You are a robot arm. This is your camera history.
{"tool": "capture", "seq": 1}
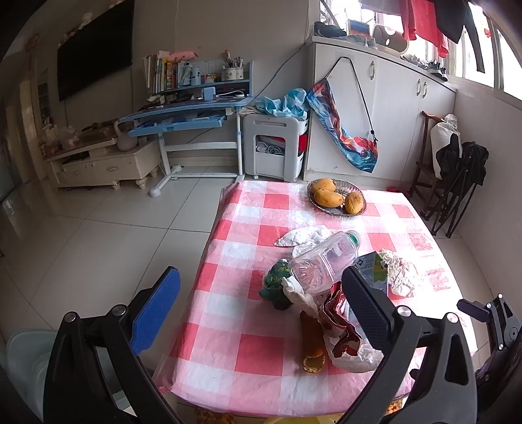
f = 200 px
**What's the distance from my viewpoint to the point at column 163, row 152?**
approximately 132 centimetres

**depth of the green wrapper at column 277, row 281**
approximately 25 centimetres

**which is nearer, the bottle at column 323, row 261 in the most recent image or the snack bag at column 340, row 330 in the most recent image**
the snack bag

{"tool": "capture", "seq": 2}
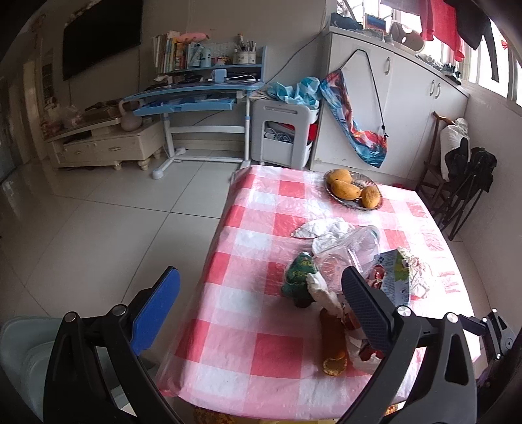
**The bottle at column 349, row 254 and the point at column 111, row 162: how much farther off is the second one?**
approximately 102 centimetres

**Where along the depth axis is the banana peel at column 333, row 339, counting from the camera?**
approximately 19 centimetres

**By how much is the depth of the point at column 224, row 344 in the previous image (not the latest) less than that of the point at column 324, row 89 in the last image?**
72 centimetres

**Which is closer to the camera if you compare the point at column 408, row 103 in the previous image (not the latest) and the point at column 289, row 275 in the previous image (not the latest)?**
the point at column 289, row 275 in the previous image (not the latest)

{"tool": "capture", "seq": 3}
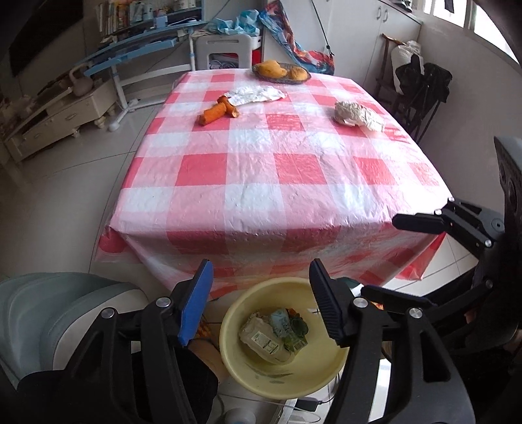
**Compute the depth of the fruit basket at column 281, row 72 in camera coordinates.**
approximately 39 centimetres

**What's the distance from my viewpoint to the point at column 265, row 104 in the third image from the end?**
approximately 107 centimetres

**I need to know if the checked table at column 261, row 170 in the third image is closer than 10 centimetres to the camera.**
no

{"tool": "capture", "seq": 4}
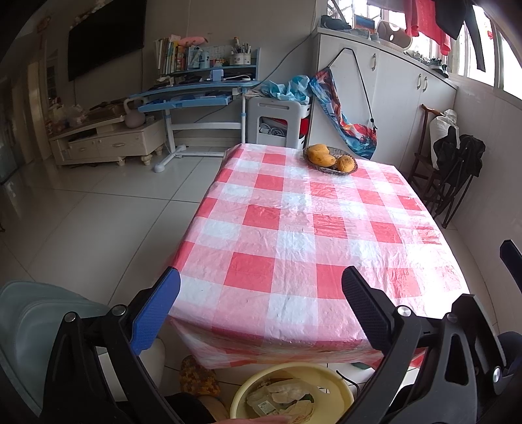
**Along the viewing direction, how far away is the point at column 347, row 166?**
approximately 45 centimetres

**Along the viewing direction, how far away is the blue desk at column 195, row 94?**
approximately 96 centimetres

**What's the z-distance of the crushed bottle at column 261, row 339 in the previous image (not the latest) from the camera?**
approximately 38 centimetres

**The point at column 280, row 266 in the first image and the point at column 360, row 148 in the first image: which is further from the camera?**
the point at column 360, row 148 in the first image

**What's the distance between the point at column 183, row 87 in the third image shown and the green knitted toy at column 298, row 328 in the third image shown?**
approximately 64 centimetres

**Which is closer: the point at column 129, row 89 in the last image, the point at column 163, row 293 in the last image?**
the point at column 163, row 293 in the last image

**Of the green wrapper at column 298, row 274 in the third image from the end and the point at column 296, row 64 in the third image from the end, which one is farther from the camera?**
the point at column 296, row 64 in the third image from the end

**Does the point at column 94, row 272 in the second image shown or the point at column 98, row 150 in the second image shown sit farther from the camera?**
the point at column 98, row 150 in the second image shown

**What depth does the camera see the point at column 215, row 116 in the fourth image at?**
approximately 140 centimetres

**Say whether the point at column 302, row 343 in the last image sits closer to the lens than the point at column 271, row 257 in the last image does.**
yes

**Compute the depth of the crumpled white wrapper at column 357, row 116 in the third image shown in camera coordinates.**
approximately 28 centimetres

